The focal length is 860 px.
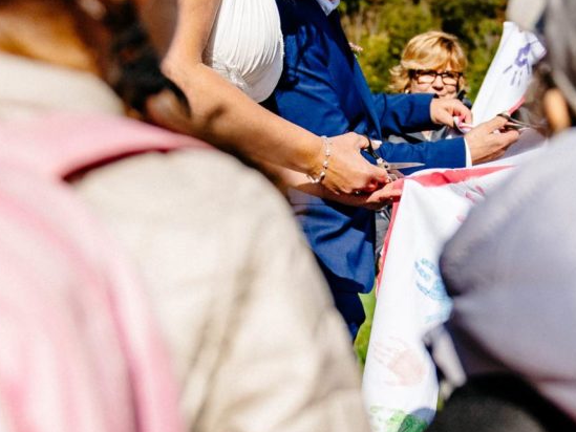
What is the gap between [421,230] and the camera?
246cm

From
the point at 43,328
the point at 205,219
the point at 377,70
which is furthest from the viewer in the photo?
the point at 377,70

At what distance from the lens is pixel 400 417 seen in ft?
7.82

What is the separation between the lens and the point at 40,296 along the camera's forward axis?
725 millimetres

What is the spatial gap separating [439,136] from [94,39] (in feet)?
16.7

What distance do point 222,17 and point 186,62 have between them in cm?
19

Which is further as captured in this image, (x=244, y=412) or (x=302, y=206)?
(x=302, y=206)

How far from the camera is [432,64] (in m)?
6.86

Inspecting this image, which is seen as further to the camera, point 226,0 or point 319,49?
point 319,49

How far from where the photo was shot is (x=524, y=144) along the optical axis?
2530mm

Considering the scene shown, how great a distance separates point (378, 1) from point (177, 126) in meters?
35.3

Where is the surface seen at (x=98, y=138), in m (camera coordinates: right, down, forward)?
(-0.19, -0.08, 0.87)

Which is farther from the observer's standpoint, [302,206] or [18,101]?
[302,206]

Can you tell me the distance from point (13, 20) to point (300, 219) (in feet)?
4.90

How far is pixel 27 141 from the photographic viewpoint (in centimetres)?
85

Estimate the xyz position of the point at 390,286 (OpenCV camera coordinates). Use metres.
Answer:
(0.30, 0.20, 2.49)

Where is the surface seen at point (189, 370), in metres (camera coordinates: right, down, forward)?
(-0.09, 0.15, 0.85)

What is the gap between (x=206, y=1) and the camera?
1730 millimetres

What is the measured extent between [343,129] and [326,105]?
0.09 metres

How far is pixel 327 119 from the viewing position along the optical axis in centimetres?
249

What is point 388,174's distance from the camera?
259 cm

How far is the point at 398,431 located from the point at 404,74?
5223 mm

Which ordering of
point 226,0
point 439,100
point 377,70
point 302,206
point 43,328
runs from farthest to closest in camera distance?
point 377,70 > point 439,100 > point 302,206 > point 226,0 > point 43,328
